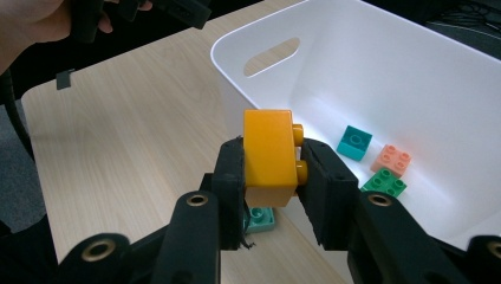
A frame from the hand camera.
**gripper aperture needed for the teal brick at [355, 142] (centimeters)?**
It's about 3.2 cm across.

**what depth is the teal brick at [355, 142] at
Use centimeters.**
The depth is 32.3 cm.

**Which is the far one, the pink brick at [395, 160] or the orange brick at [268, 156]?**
That would be the pink brick.

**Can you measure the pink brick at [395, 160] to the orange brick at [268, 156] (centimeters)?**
Close to 25.7 cm.

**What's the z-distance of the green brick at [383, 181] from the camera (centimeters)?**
About 27.9 cm from the camera.

